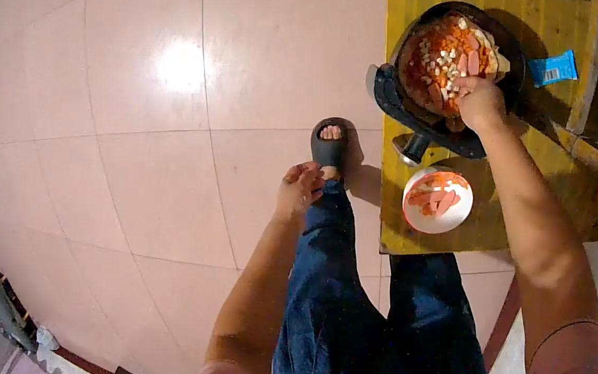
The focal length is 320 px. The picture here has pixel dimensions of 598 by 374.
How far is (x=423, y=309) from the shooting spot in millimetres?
571

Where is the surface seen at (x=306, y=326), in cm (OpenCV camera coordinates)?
(0.3, 24.4, 53.4)

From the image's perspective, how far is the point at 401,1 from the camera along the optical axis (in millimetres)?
451

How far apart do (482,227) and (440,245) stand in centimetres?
10.8

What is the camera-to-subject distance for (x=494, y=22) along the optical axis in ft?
1.359

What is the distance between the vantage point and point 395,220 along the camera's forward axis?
2.068 ft

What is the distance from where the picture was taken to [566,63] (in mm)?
412

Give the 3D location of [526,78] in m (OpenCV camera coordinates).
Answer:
(0.400, -0.199, 0.452)

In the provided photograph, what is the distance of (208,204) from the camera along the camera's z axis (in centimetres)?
116.6

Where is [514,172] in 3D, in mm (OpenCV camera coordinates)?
(244, -15, 310)

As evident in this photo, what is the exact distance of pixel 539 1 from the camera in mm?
390

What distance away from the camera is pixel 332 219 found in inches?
30.00

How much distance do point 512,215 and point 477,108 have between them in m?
0.145

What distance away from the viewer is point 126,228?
1.288 metres
